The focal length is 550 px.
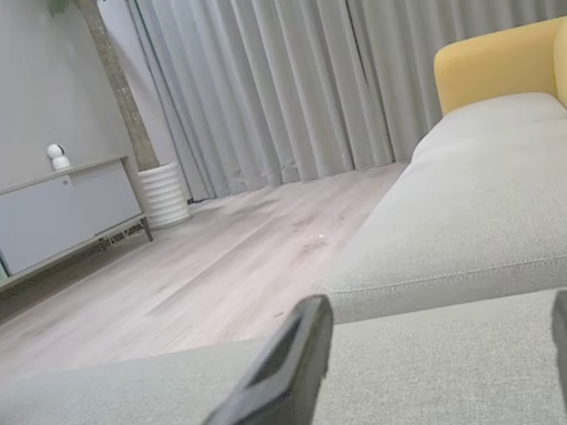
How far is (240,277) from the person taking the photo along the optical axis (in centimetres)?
216.9

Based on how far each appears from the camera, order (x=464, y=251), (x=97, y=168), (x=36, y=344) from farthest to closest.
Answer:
(x=97, y=168) > (x=36, y=344) > (x=464, y=251)

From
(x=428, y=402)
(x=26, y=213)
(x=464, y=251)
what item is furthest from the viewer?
(x=26, y=213)

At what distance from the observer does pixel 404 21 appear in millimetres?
3699

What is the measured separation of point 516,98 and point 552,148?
1454 mm

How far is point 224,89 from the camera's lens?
4260 mm

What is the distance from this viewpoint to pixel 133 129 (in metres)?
3.772

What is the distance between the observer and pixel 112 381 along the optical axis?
56.1cm

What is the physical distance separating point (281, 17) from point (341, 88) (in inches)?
23.76

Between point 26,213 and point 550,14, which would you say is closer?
point 26,213

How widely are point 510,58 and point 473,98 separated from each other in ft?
0.916

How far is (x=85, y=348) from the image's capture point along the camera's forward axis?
189.7 centimetres

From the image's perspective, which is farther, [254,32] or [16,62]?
[254,32]

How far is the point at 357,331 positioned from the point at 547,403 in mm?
221

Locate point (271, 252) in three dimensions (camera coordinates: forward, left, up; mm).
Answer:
(2414, 47, -171)

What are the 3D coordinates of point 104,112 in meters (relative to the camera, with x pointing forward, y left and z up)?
(3.932, 1.083, 0.616)

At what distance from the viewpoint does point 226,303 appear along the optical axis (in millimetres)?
1920

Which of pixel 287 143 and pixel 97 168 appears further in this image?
pixel 287 143

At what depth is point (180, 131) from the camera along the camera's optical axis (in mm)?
4473

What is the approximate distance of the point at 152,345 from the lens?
5.735 feet

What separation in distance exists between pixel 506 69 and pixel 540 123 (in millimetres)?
1398

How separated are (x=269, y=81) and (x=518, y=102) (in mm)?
2179

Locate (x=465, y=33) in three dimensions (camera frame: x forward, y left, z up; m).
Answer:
(3.582, -1.191, 1.202)
